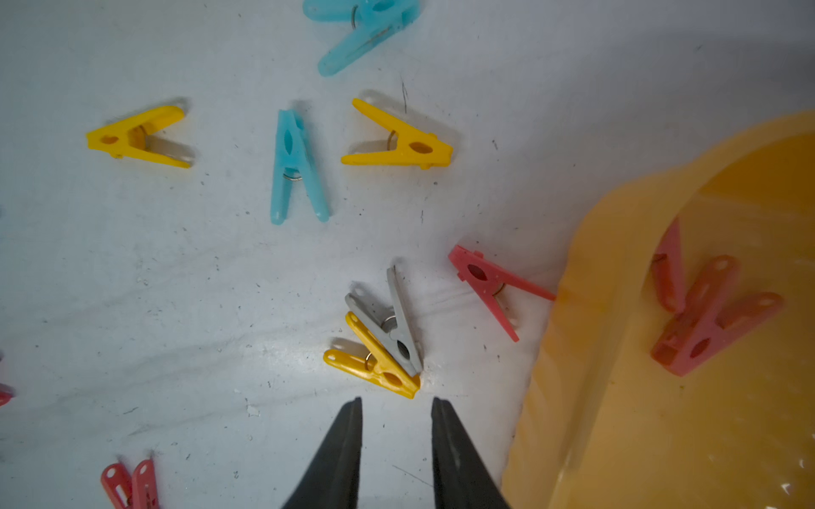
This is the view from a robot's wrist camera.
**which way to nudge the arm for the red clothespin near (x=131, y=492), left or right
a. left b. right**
a

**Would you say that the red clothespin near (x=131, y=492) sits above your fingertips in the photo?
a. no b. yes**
a

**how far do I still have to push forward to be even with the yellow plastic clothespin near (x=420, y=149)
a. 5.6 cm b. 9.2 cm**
b

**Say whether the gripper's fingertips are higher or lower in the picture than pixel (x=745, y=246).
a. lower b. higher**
a

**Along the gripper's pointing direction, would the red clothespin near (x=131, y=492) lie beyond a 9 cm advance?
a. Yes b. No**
b

